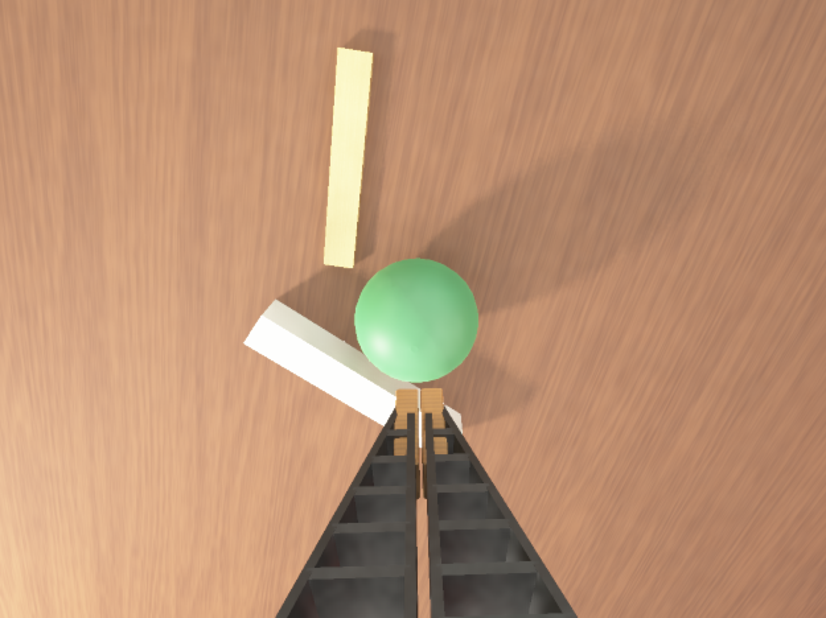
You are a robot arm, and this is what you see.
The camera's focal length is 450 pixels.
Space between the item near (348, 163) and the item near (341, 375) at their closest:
4.0 cm
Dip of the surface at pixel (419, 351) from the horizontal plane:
6°
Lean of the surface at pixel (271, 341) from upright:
90°
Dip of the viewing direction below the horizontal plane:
67°
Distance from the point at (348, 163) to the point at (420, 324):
9.7 cm
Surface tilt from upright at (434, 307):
52°
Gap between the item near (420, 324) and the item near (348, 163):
1.7 cm
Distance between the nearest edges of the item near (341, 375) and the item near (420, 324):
2.0 cm
